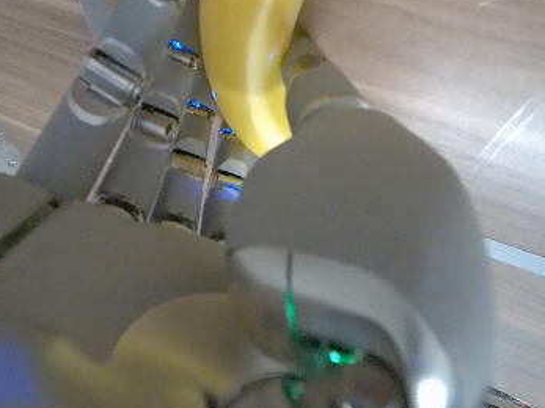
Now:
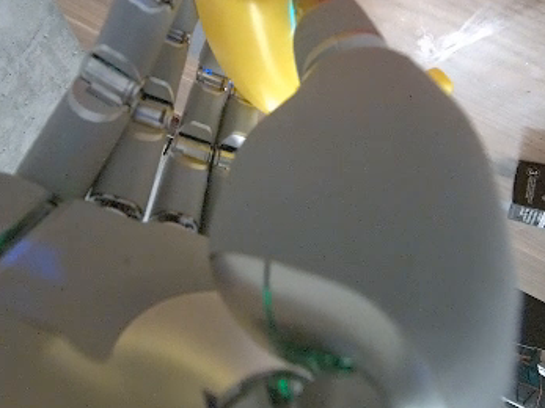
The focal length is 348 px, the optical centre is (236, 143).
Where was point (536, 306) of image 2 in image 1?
out of view
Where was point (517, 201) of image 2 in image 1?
out of view
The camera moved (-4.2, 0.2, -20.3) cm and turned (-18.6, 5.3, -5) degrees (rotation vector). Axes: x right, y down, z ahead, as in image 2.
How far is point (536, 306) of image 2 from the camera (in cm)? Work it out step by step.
Same point in image 1: out of view, so can't triangulate
Estimated depth: about 81.7 cm
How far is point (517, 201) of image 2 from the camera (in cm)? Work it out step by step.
Same point in image 1: out of view, so can't triangulate
Estimated depth: about 31.6 cm
